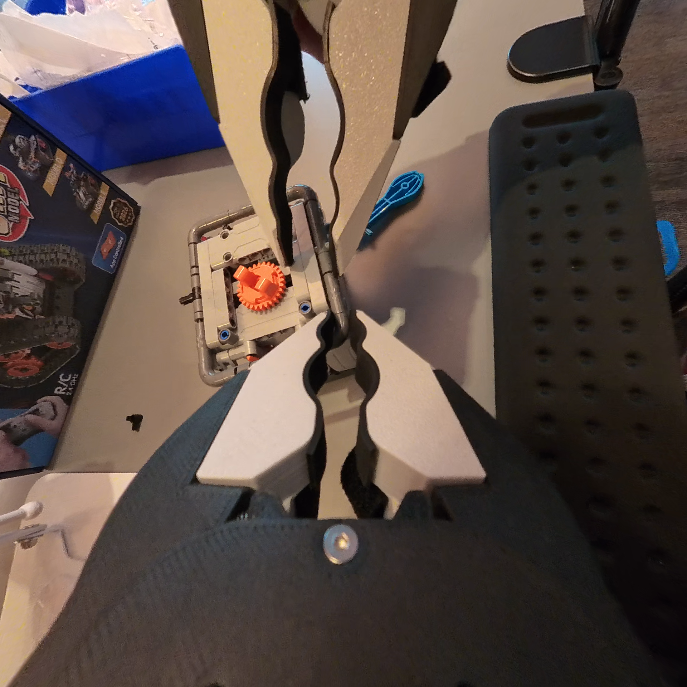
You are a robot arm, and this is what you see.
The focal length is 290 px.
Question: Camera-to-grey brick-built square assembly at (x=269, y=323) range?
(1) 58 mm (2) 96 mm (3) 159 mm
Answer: 3

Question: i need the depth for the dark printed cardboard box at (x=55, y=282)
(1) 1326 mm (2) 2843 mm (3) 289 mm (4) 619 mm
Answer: 3

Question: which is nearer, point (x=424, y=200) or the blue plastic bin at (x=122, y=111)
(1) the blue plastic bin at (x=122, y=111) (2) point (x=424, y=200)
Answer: 2

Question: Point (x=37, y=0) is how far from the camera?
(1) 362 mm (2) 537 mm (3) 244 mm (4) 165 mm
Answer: 1

